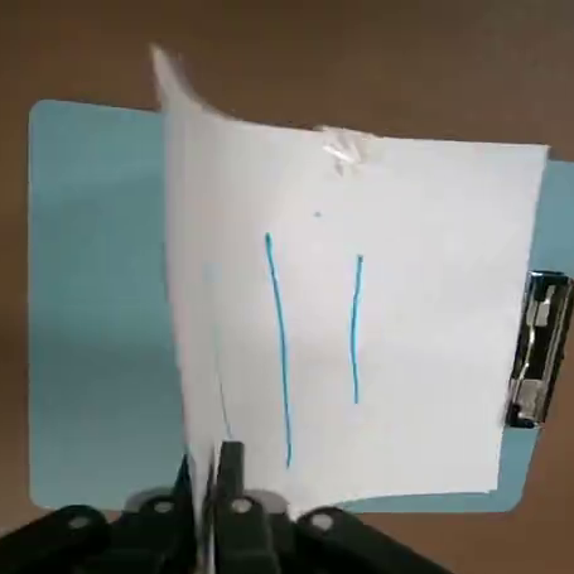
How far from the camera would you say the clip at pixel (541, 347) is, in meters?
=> 0.295 m.
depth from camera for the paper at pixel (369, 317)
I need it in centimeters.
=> I'd say 27.6 cm.
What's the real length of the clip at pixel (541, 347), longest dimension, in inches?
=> That's around 3.9 in.
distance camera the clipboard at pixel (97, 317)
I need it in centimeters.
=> Looks like 26.1 cm.
